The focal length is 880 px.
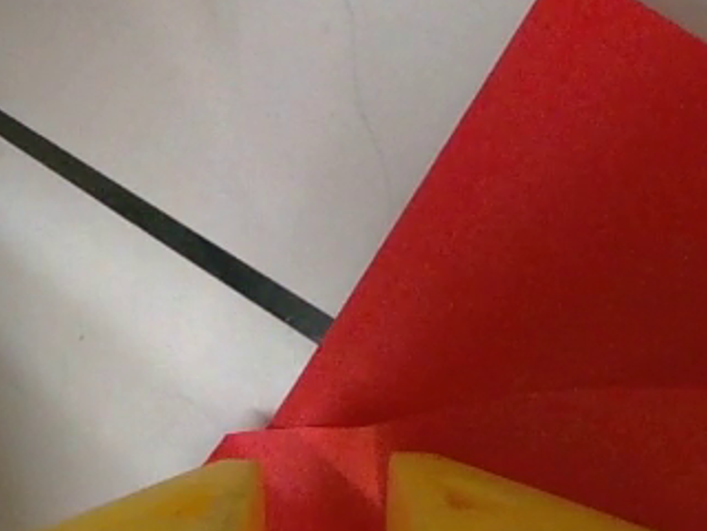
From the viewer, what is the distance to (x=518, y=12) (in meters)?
0.084

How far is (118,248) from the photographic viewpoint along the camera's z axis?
0.121 metres

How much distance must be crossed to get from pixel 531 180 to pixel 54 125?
0.076 metres

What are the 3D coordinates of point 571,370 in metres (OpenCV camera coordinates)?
(0.020, 0.009, 0.082)

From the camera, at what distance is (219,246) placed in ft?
0.361

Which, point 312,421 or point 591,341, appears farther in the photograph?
point 312,421

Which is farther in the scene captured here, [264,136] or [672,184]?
[264,136]

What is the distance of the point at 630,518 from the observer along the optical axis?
81mm

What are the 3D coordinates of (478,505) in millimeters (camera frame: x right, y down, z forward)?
(11, 21, 81)

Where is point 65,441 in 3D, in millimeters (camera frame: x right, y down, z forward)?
(-44, 26, 133)

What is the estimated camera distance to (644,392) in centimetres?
7.9

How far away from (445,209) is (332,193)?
16 mm

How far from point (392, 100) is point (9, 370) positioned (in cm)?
8.3

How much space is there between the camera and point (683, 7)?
7.6 centimetres

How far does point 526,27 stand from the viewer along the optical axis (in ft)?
0.266

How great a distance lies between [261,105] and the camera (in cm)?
10.3

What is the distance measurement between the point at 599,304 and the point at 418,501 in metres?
0.024

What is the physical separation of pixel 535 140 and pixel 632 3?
0.015 meters

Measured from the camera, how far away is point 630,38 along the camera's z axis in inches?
2.97

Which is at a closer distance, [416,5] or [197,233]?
[416,5]
